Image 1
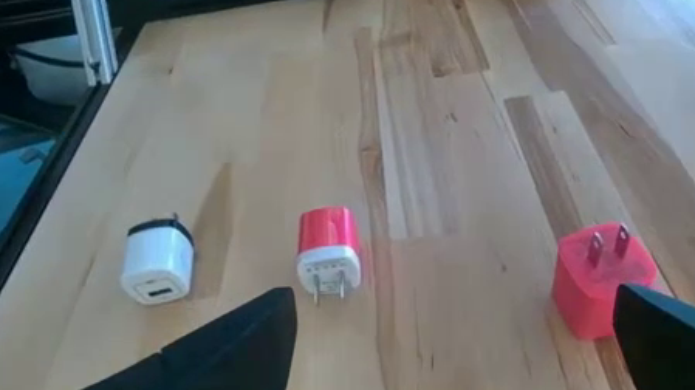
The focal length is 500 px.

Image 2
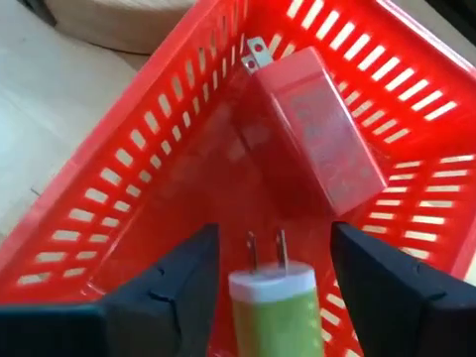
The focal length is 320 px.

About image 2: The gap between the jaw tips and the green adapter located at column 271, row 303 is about 1 inch.
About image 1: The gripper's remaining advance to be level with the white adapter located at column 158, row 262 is 5 inches.
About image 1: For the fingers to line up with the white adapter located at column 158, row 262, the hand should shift 6 inches to the left.
